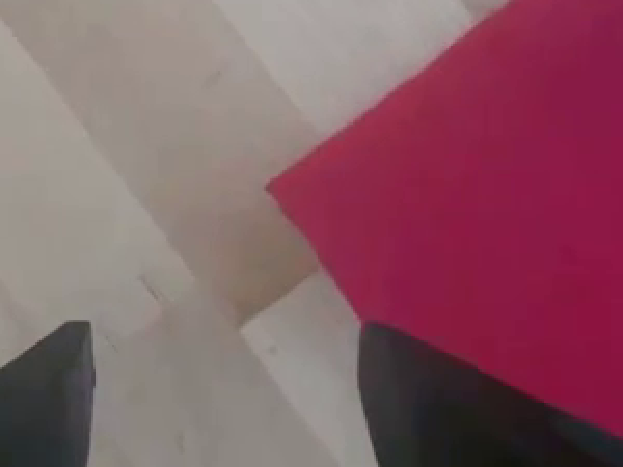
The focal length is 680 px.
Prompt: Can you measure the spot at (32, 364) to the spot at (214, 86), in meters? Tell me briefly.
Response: About 0.104 meters, straight-line.

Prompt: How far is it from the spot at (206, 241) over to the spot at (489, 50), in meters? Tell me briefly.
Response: Close to 0.079 meters.

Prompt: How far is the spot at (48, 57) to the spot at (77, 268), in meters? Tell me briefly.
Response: Somewhere around 0.056 meters.

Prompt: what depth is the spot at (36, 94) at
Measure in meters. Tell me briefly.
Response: It's roughly 0.168 meters from the lens.

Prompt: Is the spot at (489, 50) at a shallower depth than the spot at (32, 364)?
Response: No.

